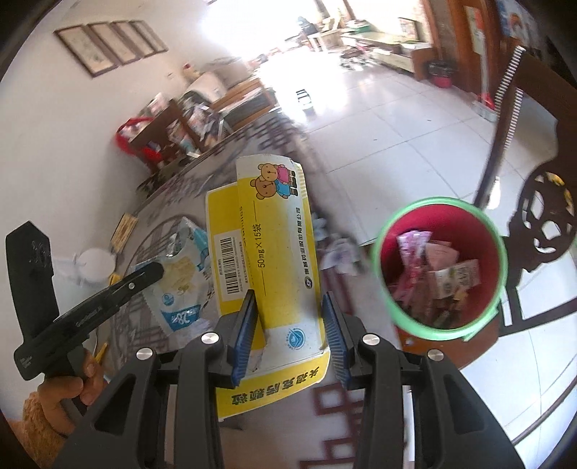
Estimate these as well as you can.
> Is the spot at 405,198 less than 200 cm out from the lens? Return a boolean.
true
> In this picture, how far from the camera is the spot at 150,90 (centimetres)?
139.6 cm
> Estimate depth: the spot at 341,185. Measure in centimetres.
135.8 cm
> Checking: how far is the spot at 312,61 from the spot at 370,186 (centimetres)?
349.6 cm
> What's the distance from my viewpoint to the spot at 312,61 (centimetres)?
304.3 cm
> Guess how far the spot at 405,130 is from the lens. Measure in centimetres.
135.5 cm
